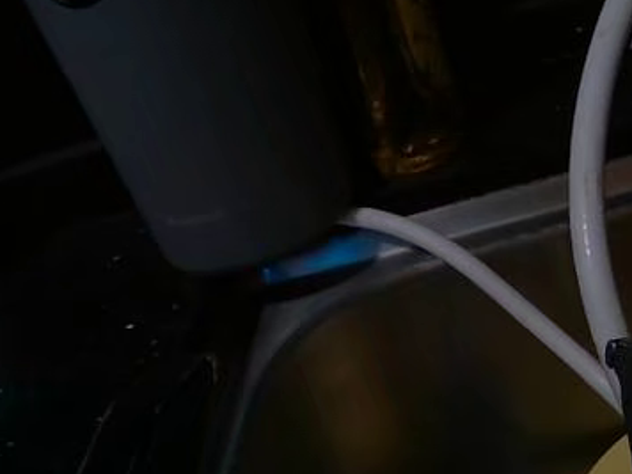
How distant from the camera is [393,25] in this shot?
14.04 inches

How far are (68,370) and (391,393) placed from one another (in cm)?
15.7

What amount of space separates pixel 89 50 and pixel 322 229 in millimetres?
134

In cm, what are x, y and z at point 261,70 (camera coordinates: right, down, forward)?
(-2.4, -7.4, 32.2)

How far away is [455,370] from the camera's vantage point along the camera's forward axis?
1.222 ft

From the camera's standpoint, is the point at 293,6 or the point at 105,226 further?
the point at 105,226

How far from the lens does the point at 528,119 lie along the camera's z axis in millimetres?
401

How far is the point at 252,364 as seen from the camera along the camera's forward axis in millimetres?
339

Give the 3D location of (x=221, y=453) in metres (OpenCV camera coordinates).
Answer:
(-0.038, 0.086, 0.283)

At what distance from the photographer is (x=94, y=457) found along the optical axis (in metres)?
0.078

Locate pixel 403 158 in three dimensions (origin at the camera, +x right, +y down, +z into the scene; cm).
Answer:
(4.8, -4.2, 38.9)

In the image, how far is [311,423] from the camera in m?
0.340

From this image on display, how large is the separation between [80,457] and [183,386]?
0.018 metres

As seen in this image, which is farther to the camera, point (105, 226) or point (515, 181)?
point (105, 226)

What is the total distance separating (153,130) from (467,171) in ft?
0.529

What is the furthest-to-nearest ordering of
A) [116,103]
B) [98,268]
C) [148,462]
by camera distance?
1. [98,268]
2. [116,103]
3. [148,462]

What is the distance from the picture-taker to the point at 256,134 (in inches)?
13.00

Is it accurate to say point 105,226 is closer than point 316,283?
No

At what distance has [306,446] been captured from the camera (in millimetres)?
332

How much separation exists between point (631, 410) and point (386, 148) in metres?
0.296

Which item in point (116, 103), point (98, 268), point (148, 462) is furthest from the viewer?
point (98, 268)

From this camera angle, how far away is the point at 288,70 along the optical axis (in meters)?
0.331

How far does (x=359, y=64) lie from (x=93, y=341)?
18.8 cm
